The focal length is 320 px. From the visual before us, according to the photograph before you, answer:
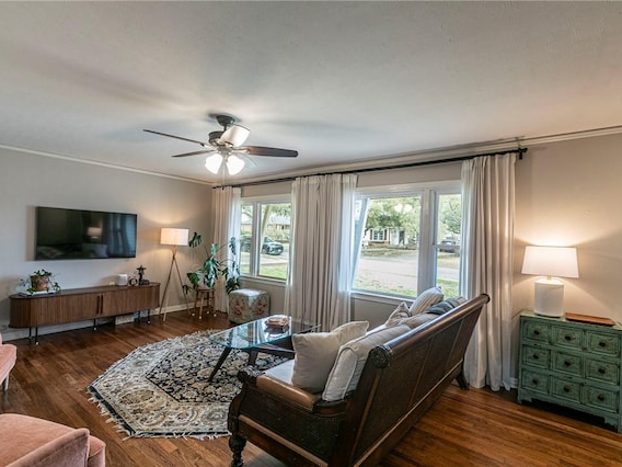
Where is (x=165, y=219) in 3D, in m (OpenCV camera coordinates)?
(-2.66, -0.25, 5.85)

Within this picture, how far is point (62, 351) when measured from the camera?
386 centimetres

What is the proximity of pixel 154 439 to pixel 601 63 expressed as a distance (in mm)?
3746

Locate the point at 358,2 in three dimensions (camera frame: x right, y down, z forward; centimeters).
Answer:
(21, -104, 143)

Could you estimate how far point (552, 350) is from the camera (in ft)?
9.34

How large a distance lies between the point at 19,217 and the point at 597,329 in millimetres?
6580

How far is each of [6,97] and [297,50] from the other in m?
2.51

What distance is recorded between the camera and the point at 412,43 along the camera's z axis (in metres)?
1.73

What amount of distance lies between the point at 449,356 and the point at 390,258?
174 cm

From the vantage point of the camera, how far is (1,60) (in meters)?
2.02

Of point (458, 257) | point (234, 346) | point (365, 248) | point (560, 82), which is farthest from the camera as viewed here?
point (365, 248)

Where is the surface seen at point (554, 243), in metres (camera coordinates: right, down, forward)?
(2.40, 0.10, 3.14)

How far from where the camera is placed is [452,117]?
276 cm

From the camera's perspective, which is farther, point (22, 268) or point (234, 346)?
point (22, 268)

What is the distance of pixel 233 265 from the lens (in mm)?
6019

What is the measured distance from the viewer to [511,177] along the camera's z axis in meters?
3.25

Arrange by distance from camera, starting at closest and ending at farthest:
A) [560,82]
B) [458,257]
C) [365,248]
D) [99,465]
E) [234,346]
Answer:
[99,465]
[560,82]
[234,346]
[458,257]
[365,248]

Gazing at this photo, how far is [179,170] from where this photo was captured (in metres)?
5.46

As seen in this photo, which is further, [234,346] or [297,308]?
[297,308]

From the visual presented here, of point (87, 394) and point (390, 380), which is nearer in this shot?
point (390, 380)

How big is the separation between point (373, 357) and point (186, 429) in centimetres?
179

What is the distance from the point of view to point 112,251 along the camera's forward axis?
506 centimetres

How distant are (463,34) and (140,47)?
1.77 m
